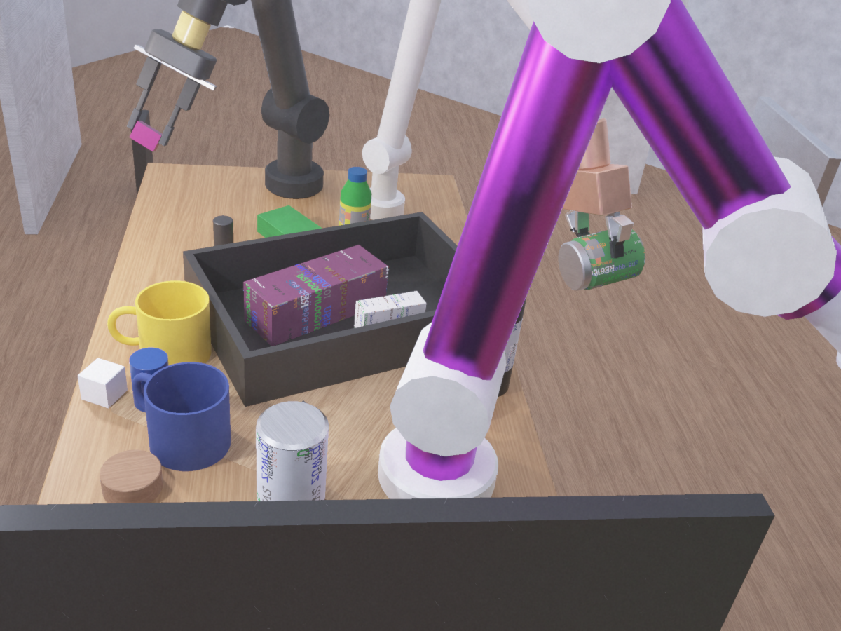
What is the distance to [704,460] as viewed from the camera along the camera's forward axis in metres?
2.490

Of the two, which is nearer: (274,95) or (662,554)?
(662,554)

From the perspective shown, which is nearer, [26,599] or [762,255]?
[26,599]

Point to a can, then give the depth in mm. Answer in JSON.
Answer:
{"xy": [291, 452], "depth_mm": 870}

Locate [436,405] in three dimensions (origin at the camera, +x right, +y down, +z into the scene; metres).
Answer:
(0.016, 0.090, 0.874)

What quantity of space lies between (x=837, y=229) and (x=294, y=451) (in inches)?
140.21

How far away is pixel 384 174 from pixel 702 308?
2.037 m

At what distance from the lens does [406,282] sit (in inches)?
52.59

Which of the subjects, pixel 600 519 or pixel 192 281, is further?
pixel 192 281

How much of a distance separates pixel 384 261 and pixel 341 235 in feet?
0.319

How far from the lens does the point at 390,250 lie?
137.5cm

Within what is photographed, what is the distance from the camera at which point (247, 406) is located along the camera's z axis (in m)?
1.073

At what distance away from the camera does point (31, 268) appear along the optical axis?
294.8 cm

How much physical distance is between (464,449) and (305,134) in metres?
0.762

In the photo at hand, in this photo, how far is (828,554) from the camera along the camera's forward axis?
2.244 m

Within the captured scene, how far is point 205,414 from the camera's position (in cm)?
93.9

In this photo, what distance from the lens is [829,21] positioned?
11.483ft

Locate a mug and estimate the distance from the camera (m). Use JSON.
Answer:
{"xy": [169, 333], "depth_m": 1.073}

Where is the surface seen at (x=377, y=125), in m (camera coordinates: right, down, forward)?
(-0.210, -0.929, 4.257)
